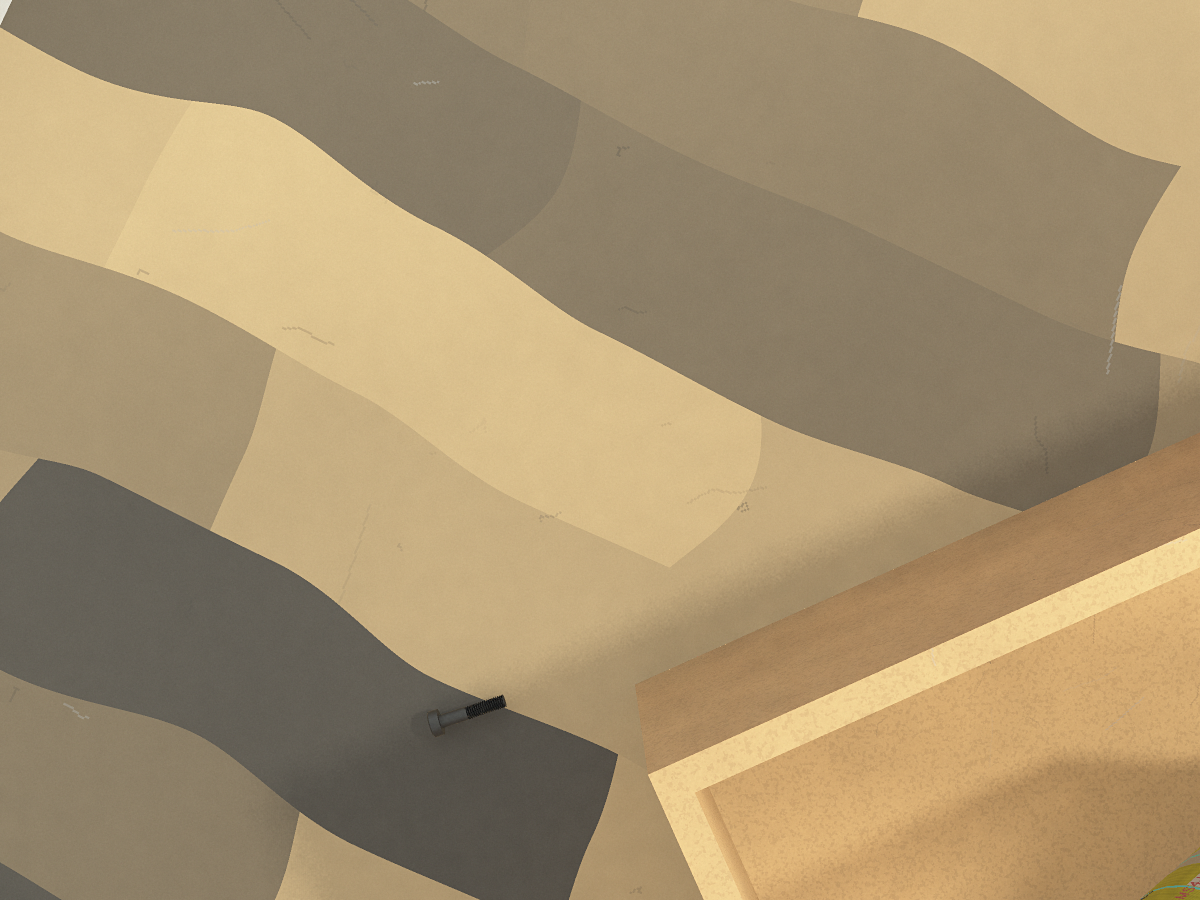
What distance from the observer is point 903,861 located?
1.436ft

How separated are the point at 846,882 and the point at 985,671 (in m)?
0.072

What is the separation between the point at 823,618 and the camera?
41.1cm

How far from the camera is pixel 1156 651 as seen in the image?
1.435 feet

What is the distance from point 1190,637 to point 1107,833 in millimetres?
61

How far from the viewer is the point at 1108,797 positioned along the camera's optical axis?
437mm

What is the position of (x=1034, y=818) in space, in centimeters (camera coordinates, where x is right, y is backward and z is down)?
(12.4, -43.8, 10.5)

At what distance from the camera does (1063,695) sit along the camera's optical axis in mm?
437

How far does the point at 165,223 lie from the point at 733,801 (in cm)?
23.2

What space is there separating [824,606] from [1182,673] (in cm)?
10.6

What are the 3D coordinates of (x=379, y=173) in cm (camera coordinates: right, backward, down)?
(-6.3, -44.0, -7.9)

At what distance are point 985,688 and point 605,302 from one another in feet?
0.508

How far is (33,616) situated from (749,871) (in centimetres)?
21.8

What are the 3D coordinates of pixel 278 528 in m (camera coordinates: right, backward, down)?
(-0.092, -0.440, 0.023)

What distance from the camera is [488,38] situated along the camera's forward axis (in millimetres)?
440

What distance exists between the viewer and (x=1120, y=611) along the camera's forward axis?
1.435 feet

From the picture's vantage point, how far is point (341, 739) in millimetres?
441

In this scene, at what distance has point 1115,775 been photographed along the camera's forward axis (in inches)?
17.22
